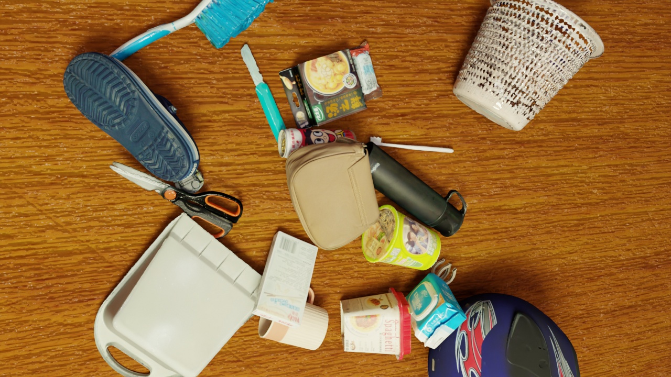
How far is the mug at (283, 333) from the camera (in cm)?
89.2
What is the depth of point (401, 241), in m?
0.863
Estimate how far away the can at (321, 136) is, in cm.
86.1
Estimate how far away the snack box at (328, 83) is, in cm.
86.4
